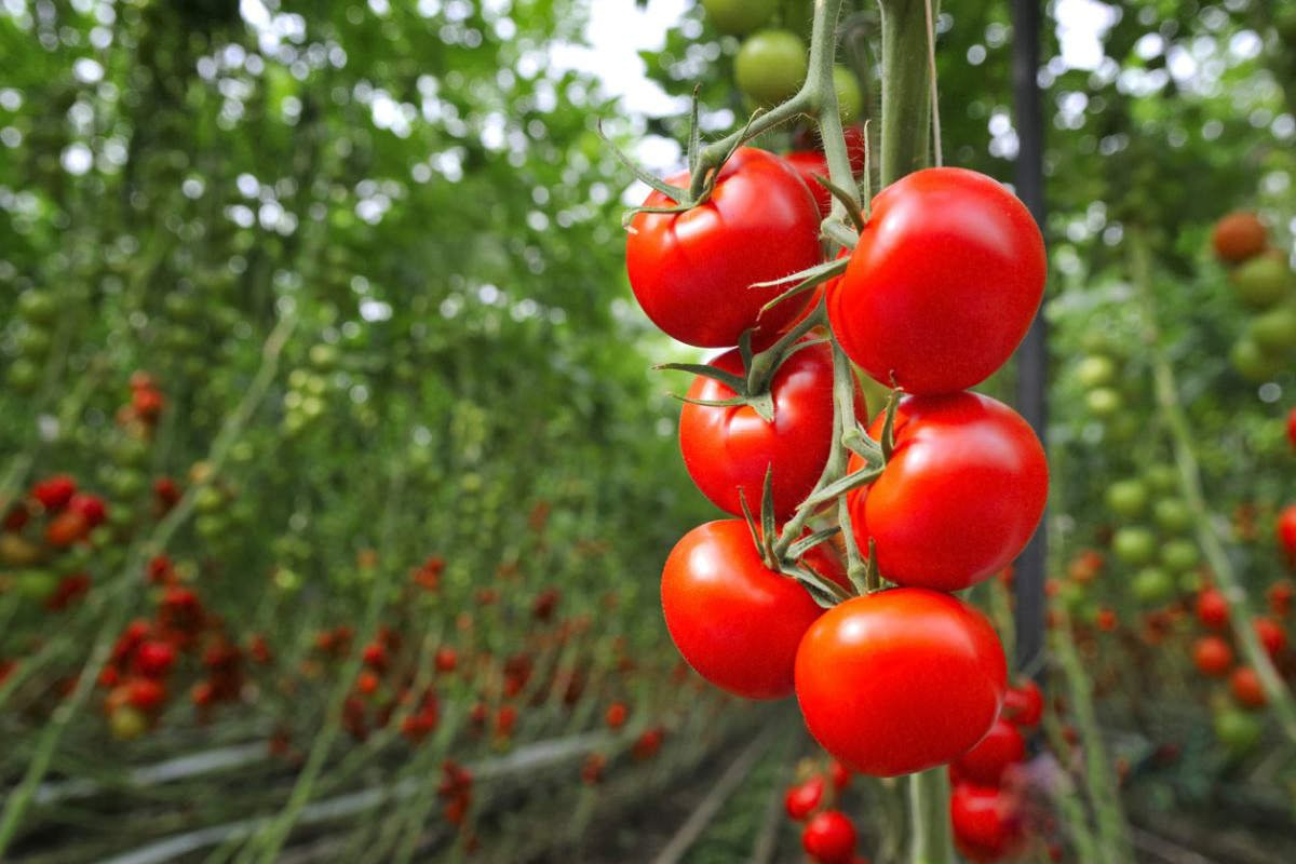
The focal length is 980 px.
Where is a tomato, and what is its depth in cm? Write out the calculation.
Location: (940, 283)
Edge pixels: (880, 381), (997, 184)
Size in the image = sqrt((997 - 880)^2 + (381 - 184)^2) = 229 px
Real size: about 6.8 cm
Distance = focal length * real size / size in the image = 980 * 6.8 / 229 = 29.1 cm
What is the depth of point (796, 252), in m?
0.34
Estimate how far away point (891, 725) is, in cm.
29.2
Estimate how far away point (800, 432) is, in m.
0.33
